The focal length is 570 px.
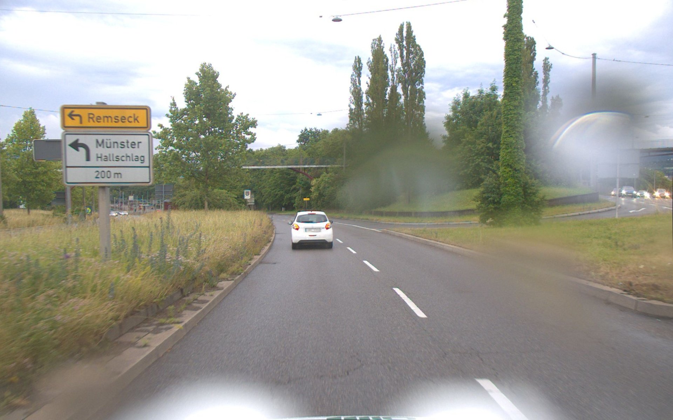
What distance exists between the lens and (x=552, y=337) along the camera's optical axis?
6885mm

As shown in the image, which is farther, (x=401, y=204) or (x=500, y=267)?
(x=401, y=204)

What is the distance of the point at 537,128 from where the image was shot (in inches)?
2037

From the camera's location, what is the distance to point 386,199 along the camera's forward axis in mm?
65394

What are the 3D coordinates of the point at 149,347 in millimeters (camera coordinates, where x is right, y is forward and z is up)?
(-2005, 5887, -1396)

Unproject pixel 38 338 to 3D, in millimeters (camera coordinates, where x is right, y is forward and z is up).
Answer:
(-2496, 4658, -1038)

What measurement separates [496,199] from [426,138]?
49.5 metres

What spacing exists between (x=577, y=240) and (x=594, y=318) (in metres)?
11.1

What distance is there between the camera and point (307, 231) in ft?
71.9

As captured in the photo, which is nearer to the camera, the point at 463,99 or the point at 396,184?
the point at 463,99

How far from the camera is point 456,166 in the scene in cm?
5199

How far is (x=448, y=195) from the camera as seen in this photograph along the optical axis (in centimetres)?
5051

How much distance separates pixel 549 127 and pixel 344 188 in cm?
3107

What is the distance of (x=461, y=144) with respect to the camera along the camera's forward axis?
170ft

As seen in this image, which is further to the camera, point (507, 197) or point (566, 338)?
point (507, 197)

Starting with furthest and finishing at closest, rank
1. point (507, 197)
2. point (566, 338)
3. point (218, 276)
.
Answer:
point (507, 197) > point (218, 276) > point (566, 338)

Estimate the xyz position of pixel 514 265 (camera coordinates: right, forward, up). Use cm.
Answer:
(426, 1402, -140)

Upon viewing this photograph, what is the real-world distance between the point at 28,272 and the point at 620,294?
8.54 meters

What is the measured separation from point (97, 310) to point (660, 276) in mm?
9807

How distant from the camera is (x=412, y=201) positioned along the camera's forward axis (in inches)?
2267

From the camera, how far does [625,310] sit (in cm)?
855

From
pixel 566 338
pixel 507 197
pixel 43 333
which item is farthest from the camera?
pixel 507 197

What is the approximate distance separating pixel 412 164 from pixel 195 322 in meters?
64.4
